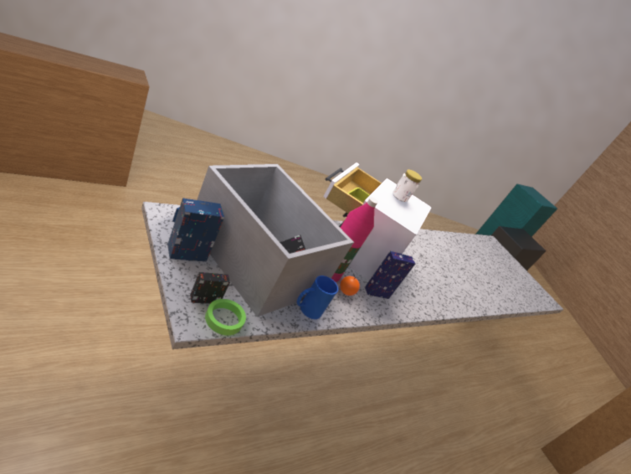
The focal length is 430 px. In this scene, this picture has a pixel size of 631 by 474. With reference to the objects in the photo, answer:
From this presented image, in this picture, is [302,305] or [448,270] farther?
[448,270]

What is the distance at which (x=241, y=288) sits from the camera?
1184mm

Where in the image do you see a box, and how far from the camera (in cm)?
(389, 275), 139.8 cm

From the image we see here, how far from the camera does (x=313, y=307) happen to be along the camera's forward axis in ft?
3.992

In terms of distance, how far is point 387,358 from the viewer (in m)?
2.460

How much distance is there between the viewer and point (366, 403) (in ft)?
7.055

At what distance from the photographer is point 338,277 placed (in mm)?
1411

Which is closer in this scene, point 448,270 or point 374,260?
point 374,260

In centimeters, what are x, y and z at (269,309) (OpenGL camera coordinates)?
(-12.6, -19.7, -117.2)

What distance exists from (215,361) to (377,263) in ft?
3.120

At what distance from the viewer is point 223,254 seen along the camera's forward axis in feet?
3.992

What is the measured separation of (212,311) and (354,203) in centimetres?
60.9

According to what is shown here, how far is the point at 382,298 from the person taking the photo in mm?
1466

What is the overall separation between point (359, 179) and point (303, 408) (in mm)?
1075

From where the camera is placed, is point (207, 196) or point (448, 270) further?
point (448, 270)

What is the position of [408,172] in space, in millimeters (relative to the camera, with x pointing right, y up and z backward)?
(323, 221, -1483)

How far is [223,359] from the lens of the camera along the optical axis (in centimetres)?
198.7

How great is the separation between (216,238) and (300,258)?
11.49 inches
